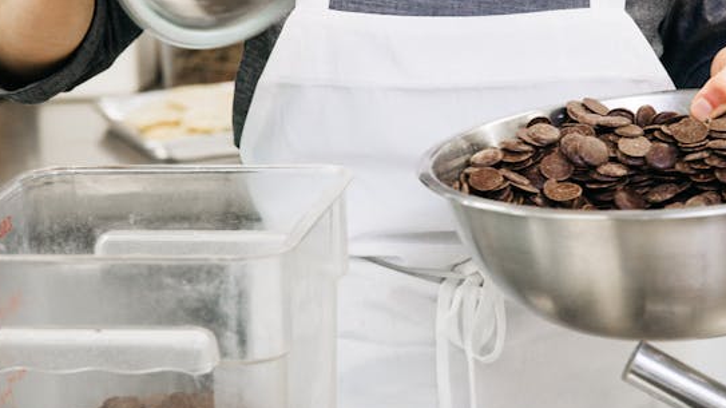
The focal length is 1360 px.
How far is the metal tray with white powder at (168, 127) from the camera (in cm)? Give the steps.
Edges: (98, 106), (233, 96)
Physical span ≈ 22.7 cm
Apparent span = √((233 - 98)² + (106 - 96)²) = 135 px
Depth = focal length × physical span / apparent span = 1360 × 22.7 / 135 = 228.7 cm
